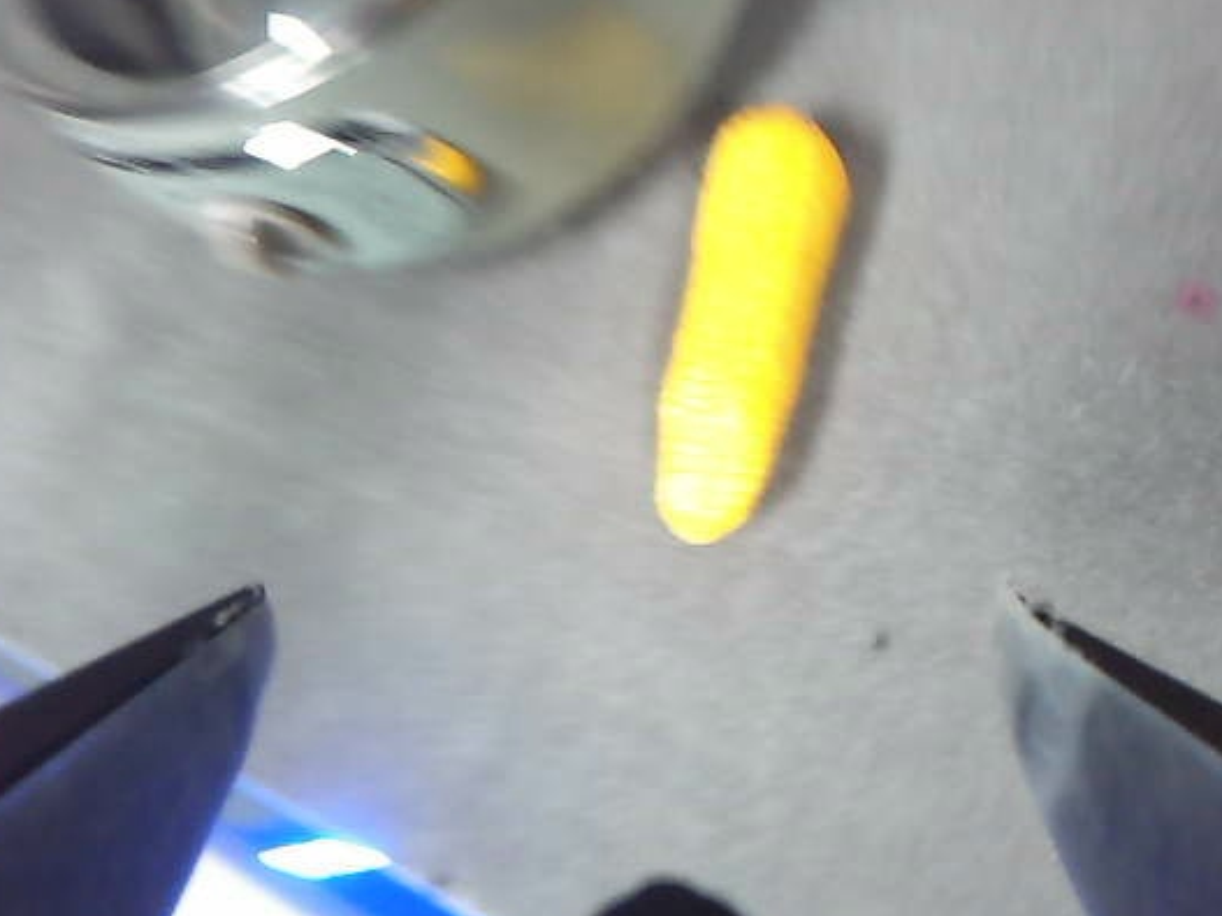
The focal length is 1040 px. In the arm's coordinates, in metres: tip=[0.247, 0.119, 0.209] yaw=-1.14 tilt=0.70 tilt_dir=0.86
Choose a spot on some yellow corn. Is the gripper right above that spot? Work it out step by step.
Yellow corn: at (777, 195)
Spot straight below the gripper: (860, 658)
Error right in the picture ≈ -0.013 m
Error up in the picture ≈ 0.132 m
Picture right, in the arm's axes = (cos(yaw), sin(yaw)) = (cos(-1.14), sin(-1.14)) = (0.418, -0.909)
Picture up, in the arm's axes = (-sin(yaw), cos(yaw)) = (0.909, 0.418)
Move = error right × picture right + error up × picture up = -0.013 × (0.418, -0.909) + 0.132 × (0.909, 0.418) = (0.115, 0.067) m
Target = tip + move = (0.247, 0.119) + (0.115, 0.067) = (0.362, 0.186) m
Length of the move = √(0.115² + 0.067²) = 0.133 m
Lined up (within 0.02 m)? 0.133 ≥ 0.02, so no
